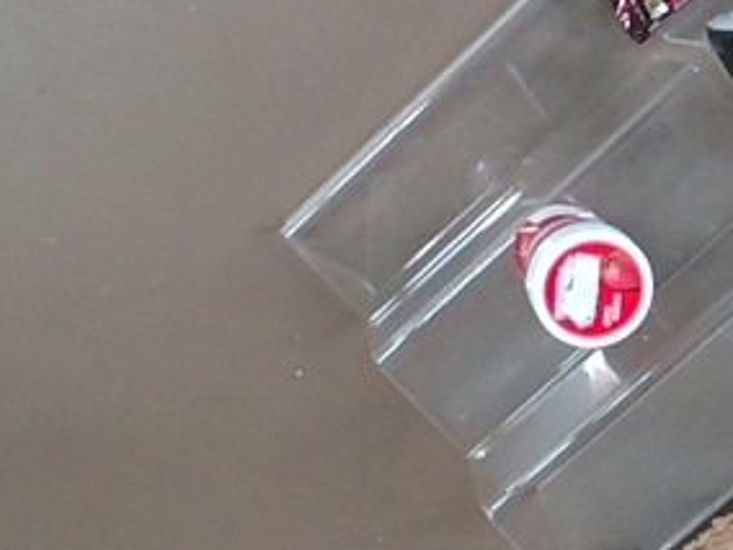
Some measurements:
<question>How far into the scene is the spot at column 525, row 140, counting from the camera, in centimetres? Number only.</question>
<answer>60.1</answer>
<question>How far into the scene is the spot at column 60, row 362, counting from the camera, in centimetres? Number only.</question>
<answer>64.1</answer>
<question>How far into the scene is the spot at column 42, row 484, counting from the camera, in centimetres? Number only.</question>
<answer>66.0</answer>
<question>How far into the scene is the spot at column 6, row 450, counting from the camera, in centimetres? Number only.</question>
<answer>65.5</answer>
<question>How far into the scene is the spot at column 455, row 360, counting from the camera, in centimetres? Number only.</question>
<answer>60.3</answer>
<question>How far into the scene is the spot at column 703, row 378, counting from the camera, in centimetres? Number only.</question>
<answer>51.5</answer>
